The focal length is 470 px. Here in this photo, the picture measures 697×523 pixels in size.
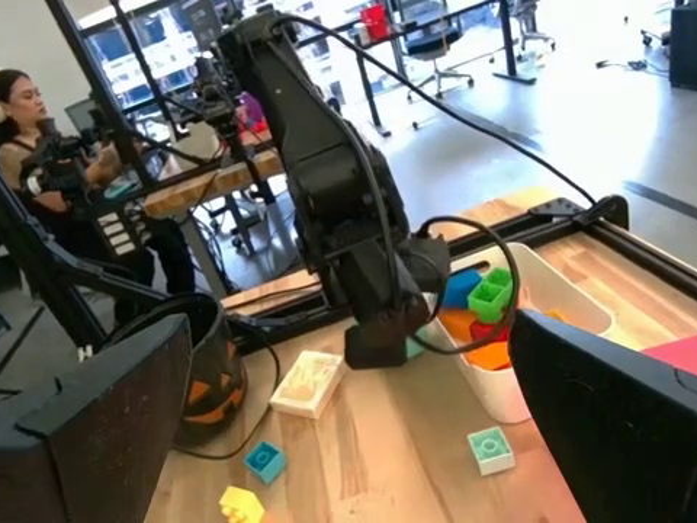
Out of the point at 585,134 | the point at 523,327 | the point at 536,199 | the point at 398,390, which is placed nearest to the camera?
the point at 523,327

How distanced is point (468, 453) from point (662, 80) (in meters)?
4.078

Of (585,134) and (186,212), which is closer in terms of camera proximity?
(186,212)

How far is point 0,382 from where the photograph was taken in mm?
2600

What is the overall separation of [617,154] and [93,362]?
325.2cm

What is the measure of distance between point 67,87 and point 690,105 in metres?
4.443

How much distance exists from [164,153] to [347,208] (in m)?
1.801

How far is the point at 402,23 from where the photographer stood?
4492 mm

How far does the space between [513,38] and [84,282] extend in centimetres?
547.5

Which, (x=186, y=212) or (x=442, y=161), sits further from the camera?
(x=442, y=161)

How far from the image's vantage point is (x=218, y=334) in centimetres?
53.5

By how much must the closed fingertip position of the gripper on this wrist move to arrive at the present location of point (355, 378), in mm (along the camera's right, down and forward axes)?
(4, 129, 486)

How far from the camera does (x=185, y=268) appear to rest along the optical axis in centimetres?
192.5

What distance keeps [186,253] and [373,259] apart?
1677 mm

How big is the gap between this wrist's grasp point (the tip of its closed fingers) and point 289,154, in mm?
287

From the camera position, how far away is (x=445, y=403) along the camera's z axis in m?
0.525

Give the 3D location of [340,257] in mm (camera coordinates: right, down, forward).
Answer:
(-7, -3, 385)

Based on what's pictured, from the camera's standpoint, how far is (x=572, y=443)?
89mm

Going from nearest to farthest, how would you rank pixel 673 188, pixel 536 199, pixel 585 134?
pixel 536 199 < pixel 673 188 < pixel 585 134

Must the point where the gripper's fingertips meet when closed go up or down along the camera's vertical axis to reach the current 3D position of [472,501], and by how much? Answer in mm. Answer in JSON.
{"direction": "down", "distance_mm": 194}

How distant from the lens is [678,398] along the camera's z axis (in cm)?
6.9

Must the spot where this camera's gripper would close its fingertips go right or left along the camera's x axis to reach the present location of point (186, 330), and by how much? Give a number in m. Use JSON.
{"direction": "left", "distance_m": 0.039}

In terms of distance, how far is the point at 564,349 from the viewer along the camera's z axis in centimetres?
9.0

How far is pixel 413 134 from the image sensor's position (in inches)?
167.21

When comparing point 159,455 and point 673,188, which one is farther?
point 673,188

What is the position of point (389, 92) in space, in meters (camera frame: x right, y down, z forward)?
(0.421, -1.757, 4.930)

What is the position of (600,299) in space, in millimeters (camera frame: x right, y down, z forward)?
(304, 46, 591)
